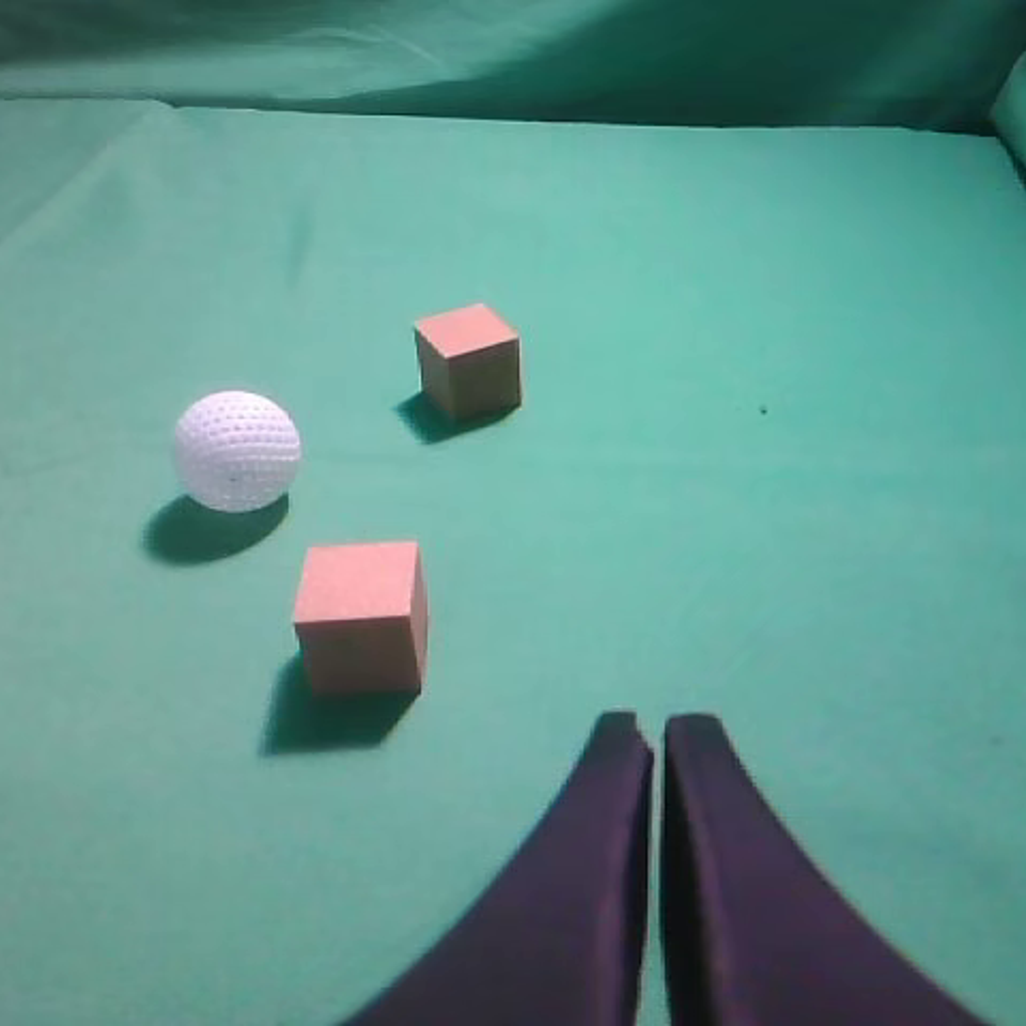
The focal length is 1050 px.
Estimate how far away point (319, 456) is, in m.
0.37
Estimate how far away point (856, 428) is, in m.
0.40
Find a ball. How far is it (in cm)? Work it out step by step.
Location: (238, 449)
Endpoints: (238, 392), (238, 511)
Size in the image = 511 - 392 = 119 px
Physical size: about 3.8 cm
Distance from the camera = focal length * physical size / size in the image = 1050 * 3.8 / 119 = 33.5 cm
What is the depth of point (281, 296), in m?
0.47
